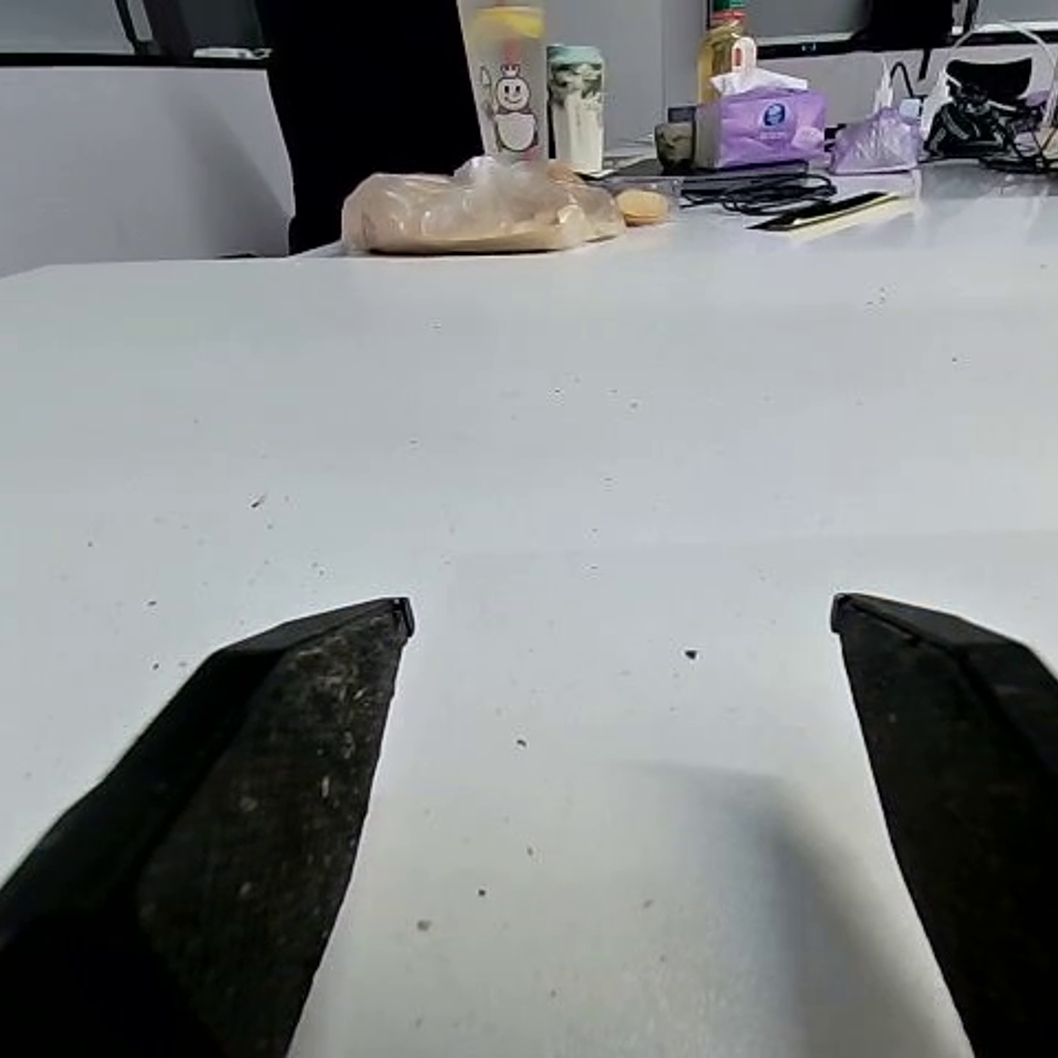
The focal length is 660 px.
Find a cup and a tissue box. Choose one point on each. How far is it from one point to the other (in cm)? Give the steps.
Cup: pixel (505, 34), depth ≈ 56.6 cm
Tissue box: pixel (761, 126), depth ≈ 75.5 cm
Offset across the image ≈ 26.6 cm
Depth offset = 75.5 − 56.6 = 18.9 cm
Total distance = √(offset across the image² + depth offset²) = √(26.6² + 18.9²) = 32.6 cm
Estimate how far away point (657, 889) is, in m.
0.093
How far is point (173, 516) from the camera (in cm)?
19.0
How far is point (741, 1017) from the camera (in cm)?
8.1
